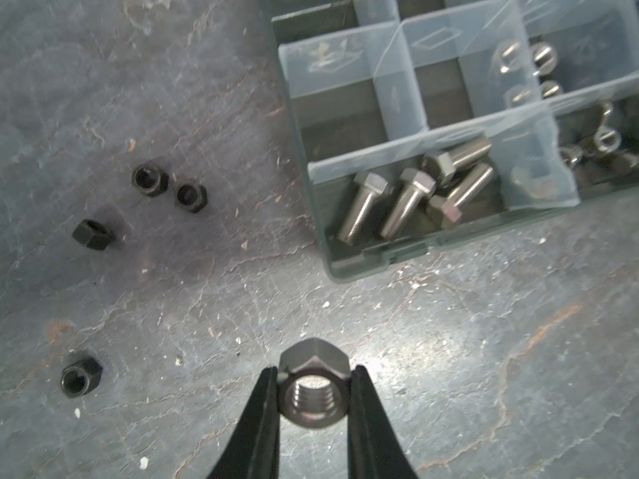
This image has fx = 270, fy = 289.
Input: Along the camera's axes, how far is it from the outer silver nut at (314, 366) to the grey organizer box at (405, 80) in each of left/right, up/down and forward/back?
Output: right by 5.5 cm; up by 12.7 cm; forward by 7.4 cm
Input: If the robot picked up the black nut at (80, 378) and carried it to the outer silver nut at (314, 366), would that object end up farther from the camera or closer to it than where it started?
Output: closer
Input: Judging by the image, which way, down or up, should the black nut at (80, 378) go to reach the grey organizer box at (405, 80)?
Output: up
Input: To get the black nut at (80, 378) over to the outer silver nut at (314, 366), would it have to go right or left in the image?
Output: right
